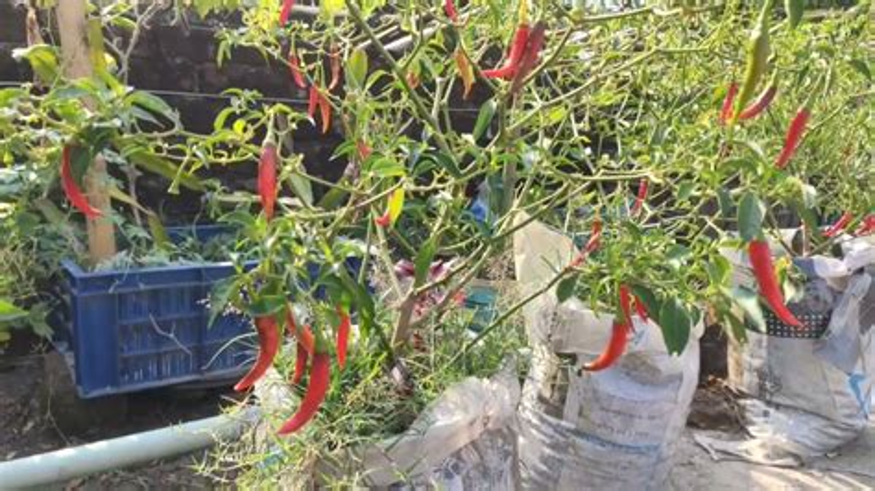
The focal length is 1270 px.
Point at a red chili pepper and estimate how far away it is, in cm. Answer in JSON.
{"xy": [768, 281], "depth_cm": 128.3}
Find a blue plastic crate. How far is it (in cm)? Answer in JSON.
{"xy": [152, 325], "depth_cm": 217.4}
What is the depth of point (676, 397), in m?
2.018
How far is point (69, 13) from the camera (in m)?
2.087
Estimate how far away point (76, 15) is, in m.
2.096
